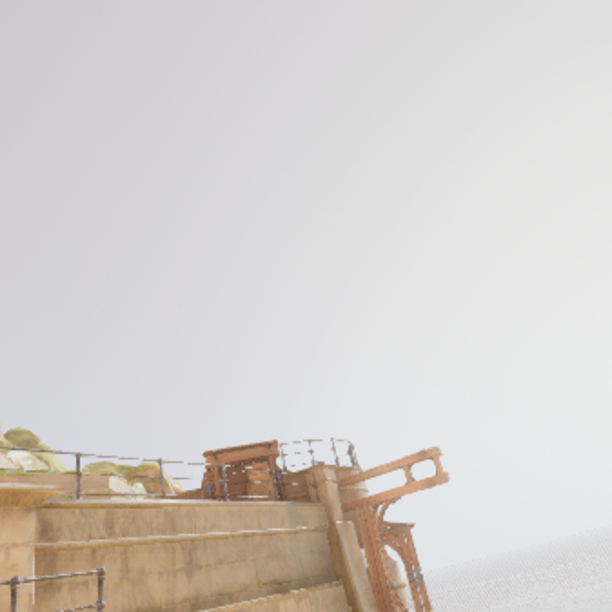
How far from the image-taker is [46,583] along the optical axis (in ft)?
32.3

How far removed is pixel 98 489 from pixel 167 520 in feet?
24.7

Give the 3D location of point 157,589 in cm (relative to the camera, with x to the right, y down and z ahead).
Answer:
(-281, 537, 1165)

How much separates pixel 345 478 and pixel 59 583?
34.8 feet

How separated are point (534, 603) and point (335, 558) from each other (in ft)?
210

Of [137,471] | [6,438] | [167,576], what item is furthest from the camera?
[6,438]

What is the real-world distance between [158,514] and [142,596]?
59.7 inches

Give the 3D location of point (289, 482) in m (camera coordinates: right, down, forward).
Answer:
(-0.48, 5.48, 18.72)

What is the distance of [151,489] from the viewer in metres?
23.5

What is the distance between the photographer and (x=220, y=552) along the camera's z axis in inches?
531

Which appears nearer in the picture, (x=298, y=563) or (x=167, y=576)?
(x=167, y=576)

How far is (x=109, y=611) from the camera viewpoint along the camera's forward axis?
418 inches

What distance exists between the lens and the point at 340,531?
17493 mm

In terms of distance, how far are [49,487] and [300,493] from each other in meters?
10.4

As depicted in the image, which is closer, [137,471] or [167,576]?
[167,576]

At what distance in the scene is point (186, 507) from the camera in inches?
516

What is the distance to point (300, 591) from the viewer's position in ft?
49.3

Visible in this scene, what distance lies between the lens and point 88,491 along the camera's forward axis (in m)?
18.7

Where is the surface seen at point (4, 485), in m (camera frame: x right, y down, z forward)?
(-4.40, 2.62, 8.90)

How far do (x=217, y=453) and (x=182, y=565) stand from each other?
18.6 ft

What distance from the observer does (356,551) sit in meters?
17.7

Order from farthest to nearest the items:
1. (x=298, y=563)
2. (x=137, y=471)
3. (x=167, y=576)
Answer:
(x=137, y=471) > (x=298, y=563) > (x=167, y=576)
